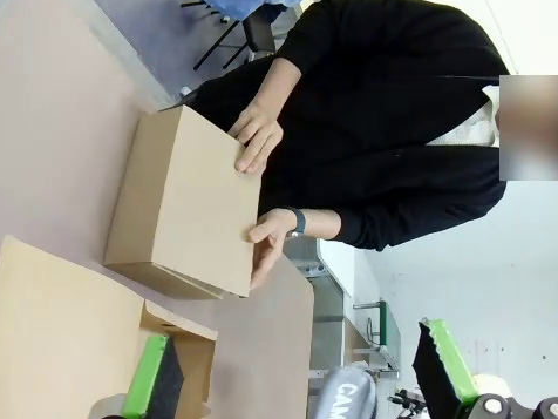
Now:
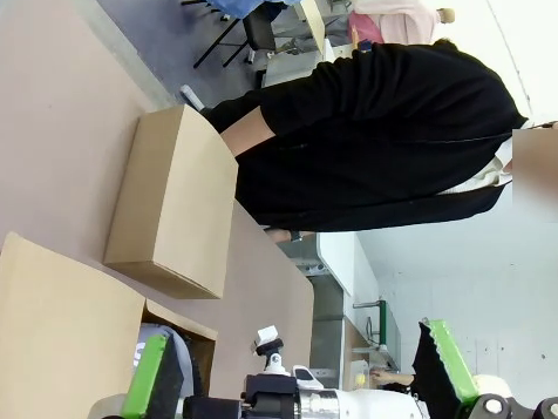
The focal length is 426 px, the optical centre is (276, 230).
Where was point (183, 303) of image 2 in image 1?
[182, 304]
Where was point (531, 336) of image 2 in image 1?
[532, 336]
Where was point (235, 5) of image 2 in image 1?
[234, 6]
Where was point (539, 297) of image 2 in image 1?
[540, 297]
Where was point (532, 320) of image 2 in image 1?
[533, 321]
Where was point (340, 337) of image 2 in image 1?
[340, 338]
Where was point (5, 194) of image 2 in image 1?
[4, 196]
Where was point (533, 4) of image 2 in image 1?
[533, 4]
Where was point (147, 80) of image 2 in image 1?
[146, 82]
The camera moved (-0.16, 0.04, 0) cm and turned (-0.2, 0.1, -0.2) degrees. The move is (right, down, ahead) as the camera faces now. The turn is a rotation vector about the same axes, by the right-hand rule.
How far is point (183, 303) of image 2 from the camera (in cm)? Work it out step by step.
Same point in image 1: (182, 304)
Lens distortion: small
Corrected for the turn = (182, 304) rotated by (0.2, -0.1, 0.2) degrees = (181, 302)
Disparity in x = 181 - 183 = -2 px, too small to triangulate
Depth: about 70.0 cm
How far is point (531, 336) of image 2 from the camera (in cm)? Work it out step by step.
Same point in image 1: (532, 336)
Lens distortion: too large to triangulate
Depth: about 310.5 cm
